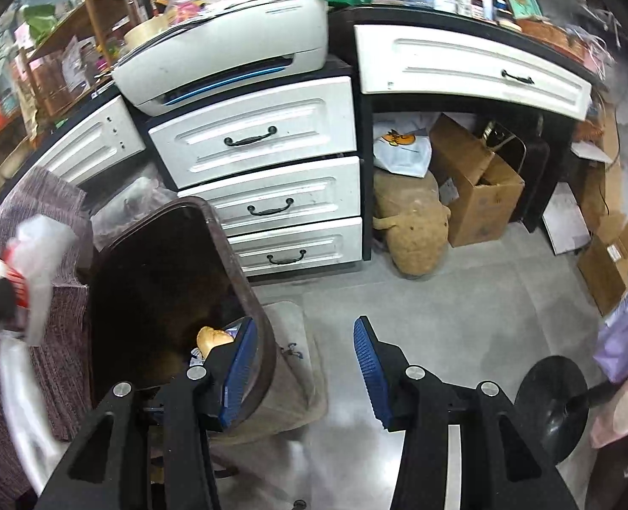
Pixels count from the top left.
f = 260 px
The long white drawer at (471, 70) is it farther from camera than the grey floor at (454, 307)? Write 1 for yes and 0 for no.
0

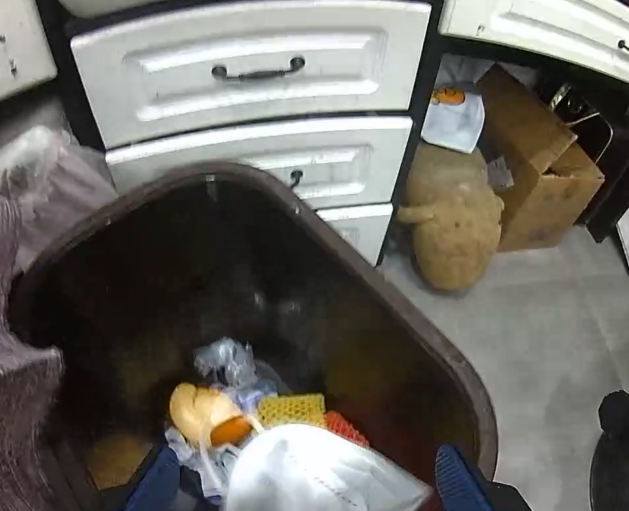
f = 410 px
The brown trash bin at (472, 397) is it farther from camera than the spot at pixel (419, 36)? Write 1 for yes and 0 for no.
0

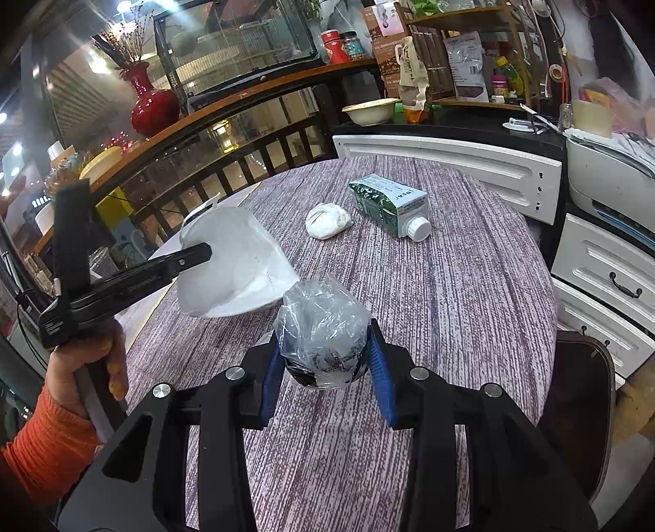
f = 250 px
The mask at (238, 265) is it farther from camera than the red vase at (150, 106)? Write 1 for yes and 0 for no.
0

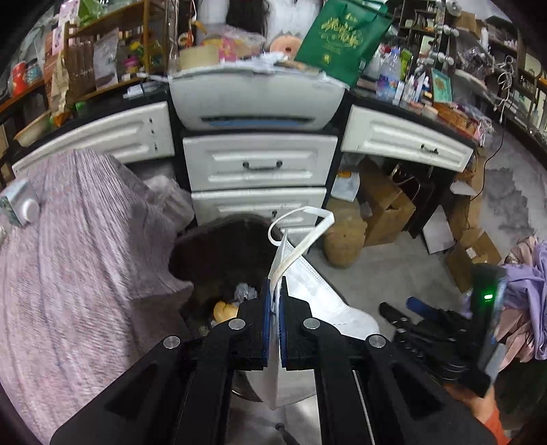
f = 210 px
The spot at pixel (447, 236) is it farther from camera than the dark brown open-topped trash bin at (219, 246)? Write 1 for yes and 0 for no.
1

